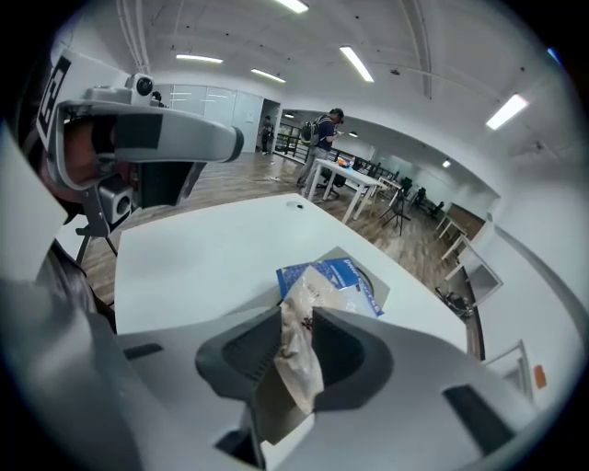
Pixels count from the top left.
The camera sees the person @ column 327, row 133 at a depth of 197 cm.
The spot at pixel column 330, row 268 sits 18 cm from the camera.
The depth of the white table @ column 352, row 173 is 179 cm.
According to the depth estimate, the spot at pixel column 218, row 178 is 238 cm from the camera.
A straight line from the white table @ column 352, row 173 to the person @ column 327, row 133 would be 89 cm long.
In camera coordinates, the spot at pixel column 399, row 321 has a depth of 22 cm.
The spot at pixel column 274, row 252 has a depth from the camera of 29 cm.
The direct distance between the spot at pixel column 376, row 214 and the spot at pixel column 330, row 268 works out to 329 cm.
